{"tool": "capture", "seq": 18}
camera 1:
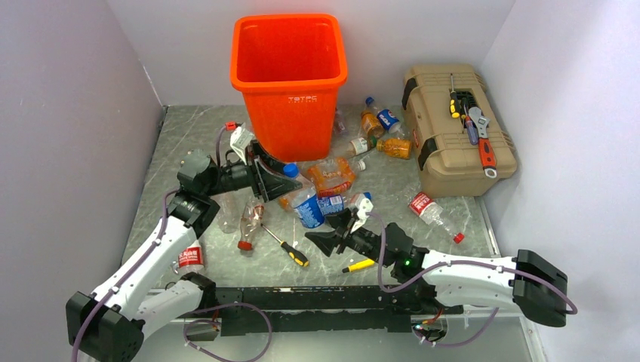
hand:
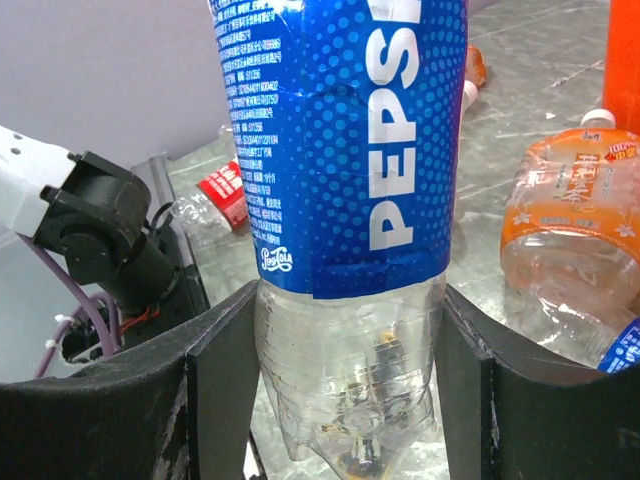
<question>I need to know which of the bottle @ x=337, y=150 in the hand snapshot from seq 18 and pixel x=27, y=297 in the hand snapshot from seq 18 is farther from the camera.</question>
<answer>Pixel x=27, y=297 in the hand snapshot from seq 18.</answer>
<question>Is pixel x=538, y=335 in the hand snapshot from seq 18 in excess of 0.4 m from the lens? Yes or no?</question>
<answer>No.</answer>
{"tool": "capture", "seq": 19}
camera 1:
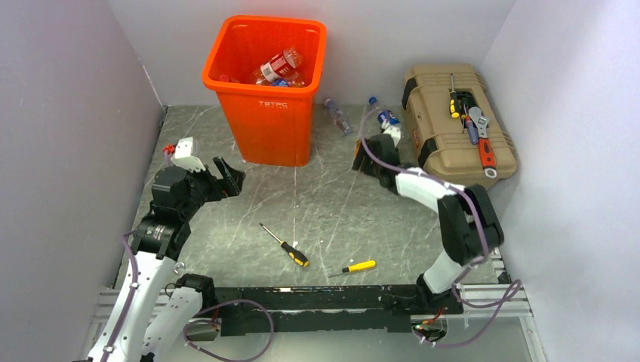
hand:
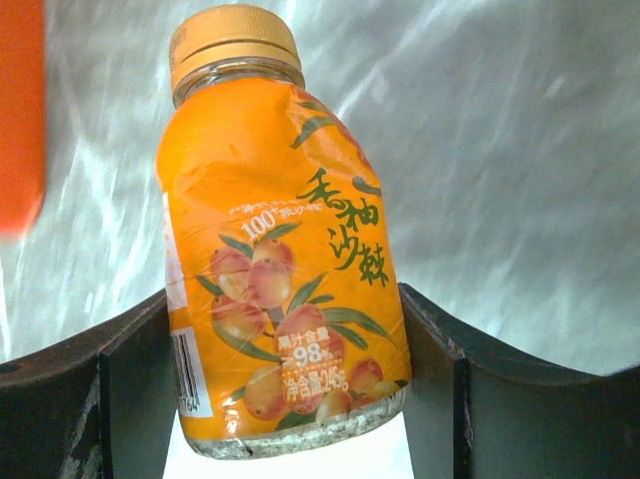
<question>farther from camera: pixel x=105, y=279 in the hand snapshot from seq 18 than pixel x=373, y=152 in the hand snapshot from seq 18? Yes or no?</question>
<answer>Yes.</answer>
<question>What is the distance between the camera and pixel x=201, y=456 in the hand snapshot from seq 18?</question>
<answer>Approx. 0.089 m.</answer>
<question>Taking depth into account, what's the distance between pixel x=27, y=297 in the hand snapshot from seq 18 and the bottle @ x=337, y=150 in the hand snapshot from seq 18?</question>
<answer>Approx. 0.583 m.</answer>
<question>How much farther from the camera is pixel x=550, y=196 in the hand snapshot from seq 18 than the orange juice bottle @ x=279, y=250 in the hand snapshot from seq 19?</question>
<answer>0.210 m.</answer>
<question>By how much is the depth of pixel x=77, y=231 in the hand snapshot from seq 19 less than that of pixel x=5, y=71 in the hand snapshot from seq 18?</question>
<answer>0.304 m.</answer>
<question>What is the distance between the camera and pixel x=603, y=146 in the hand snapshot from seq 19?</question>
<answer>Approx. 0.188 m.</answer>
